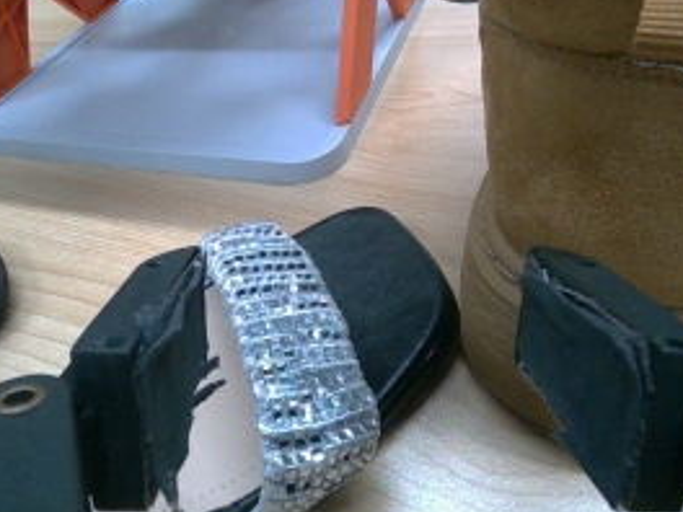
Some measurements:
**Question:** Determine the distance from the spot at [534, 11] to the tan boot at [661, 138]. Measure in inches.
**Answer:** 1.4

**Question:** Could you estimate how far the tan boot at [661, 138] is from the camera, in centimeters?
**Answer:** 11.1

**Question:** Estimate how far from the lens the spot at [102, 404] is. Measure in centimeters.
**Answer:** 6.8

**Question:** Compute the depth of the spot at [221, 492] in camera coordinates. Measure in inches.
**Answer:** 5.8

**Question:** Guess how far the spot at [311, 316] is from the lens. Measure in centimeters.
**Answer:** 14.8

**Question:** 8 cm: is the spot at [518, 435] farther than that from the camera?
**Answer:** Yes.

